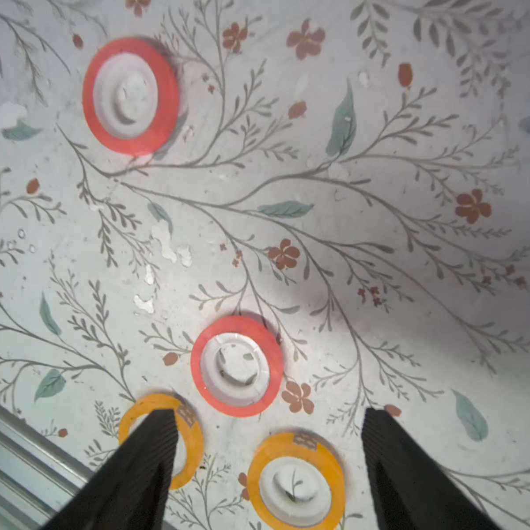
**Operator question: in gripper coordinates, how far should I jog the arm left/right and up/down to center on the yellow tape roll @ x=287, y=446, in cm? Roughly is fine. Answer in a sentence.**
Go 1 centimeter right and 7 centimeters down.

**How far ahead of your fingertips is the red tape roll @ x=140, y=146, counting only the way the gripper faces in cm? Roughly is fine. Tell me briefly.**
About 11 centimeters along the axis.

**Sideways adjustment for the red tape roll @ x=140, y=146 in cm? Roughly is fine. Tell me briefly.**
7 centimeters left, roughly.

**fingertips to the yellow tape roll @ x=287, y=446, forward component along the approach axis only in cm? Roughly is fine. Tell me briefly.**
4 centimeters forward.

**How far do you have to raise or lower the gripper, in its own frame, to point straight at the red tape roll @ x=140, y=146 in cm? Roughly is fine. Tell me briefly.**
About 7 centimeters up.

